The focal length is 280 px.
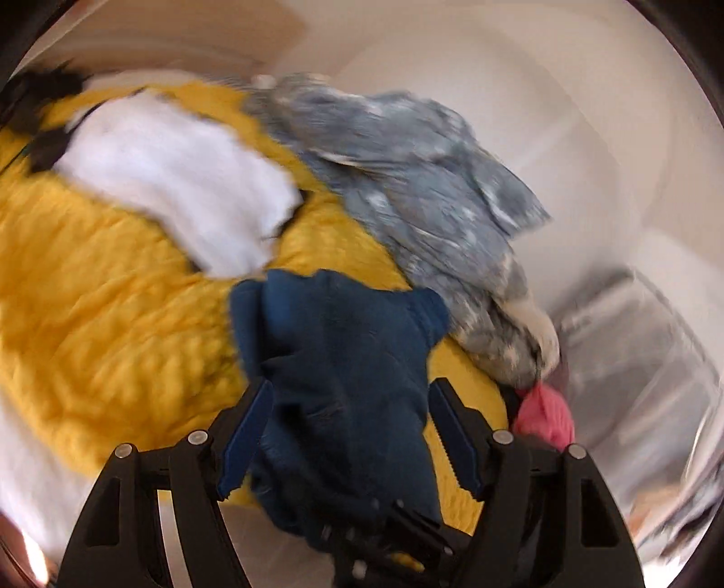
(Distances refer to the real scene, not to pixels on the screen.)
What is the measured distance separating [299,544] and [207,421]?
5.08 inches

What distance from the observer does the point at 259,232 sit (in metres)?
0.302

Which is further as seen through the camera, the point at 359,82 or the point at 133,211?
the point at 359,82

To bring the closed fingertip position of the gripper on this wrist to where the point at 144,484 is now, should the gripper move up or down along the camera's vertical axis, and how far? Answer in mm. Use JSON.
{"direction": "down", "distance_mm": 18}

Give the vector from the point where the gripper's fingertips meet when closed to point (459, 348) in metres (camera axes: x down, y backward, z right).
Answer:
(0.060, -0.520, 0.267)

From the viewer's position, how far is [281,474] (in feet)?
0.464

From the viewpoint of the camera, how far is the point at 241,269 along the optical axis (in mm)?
266

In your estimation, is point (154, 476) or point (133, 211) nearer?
point (154, 476)

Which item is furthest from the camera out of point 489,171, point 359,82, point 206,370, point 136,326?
point 359,82

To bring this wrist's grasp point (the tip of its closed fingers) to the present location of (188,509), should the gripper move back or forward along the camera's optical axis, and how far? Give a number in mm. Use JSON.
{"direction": "back", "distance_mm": 86}

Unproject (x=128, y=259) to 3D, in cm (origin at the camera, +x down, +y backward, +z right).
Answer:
(-4.5, -18.5, -19.9)

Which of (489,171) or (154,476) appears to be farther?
(489,171)

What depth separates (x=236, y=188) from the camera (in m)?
0.274

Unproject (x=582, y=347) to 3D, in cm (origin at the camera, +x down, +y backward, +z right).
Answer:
(18.6, -103.3, 116.3)

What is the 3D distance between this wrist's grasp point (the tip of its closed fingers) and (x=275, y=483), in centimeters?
8.4

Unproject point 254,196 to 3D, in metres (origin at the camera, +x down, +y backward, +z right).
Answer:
(-0.134, -0.294, -0.114)

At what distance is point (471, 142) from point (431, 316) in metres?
0.514

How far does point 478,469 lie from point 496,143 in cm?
131.8

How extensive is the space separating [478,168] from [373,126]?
1.080ft

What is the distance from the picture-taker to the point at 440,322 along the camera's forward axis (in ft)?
1.356

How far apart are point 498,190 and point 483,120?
68.4cm

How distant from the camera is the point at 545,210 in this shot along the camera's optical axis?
0.469 meters

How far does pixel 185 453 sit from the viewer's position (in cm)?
6.2

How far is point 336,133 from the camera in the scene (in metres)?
0.396

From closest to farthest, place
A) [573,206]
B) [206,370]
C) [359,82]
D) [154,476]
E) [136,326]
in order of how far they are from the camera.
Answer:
[154,476] < [136,326] < [206,370] < [359,82] < [573,206]

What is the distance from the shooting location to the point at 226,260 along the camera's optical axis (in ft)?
0.828

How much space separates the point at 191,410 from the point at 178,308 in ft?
0.287
